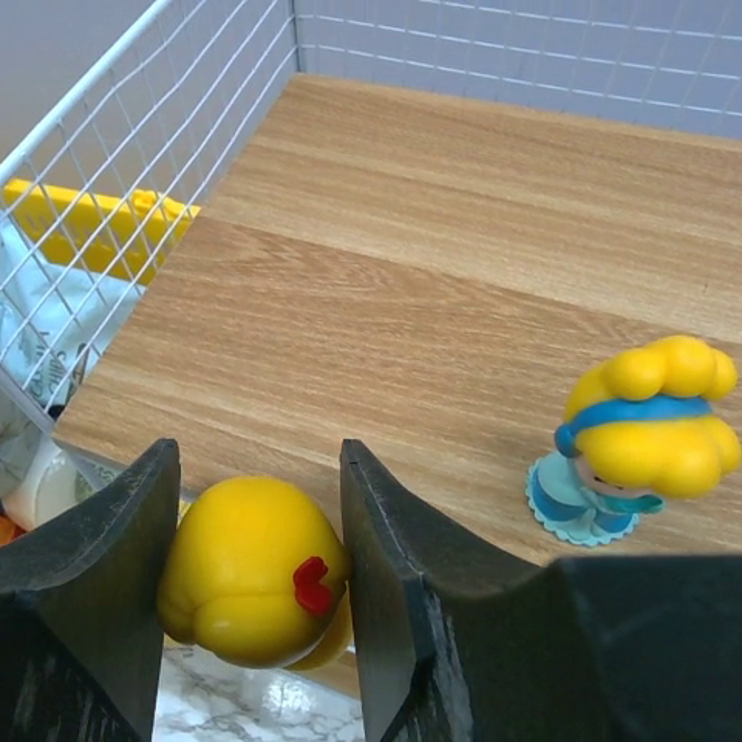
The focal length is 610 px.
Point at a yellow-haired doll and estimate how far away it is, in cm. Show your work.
Position in the image: (643, 441)
Opposite edges: (597, 366), (665, 500)
Span in the image = √((665 − 597)² + (500 − 366)²) = 150 px
True span ≈ 2.7 cm
Distance from the camera = focal length × true span / span in the image = 610 × 2.7 / 150 = 11.0 cm
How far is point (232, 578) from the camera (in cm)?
10.6
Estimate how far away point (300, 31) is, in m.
0.255
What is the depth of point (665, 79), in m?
0.212
